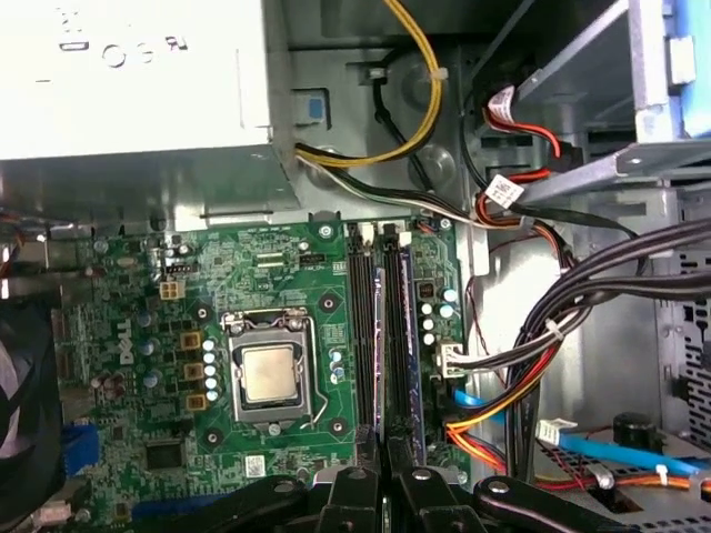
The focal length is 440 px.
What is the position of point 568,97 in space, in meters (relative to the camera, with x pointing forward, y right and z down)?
(0.213, 0.104, -0.086)

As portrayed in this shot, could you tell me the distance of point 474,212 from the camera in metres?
0.254

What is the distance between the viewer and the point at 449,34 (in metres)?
0.263

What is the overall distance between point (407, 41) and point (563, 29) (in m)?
0.121

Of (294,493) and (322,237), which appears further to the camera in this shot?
(322,237)

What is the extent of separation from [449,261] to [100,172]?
19.1 centimetres

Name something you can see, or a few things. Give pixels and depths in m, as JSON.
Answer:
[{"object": "processor socket", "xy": [270, 371], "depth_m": 0.259}, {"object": "power supply", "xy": [134, 77], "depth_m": 0.120}, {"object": "similar stick", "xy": [412, 332], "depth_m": 0.247}]

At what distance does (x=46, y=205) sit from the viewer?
0.192 m

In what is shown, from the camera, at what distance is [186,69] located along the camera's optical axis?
0.121 m

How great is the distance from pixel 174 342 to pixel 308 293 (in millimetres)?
84

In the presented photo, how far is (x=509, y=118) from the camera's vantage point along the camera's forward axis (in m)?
0.213

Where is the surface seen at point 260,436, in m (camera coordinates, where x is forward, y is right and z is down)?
(0.265, -0.056, 0.099)

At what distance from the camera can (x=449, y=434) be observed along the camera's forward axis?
24.6 centimetres

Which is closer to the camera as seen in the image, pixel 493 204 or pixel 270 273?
pixel 493 204

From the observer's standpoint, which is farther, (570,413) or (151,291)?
(570,413)

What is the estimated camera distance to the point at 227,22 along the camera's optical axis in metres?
0.121

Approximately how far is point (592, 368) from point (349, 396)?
0.549 ft

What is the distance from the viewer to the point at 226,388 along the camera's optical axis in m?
0.263
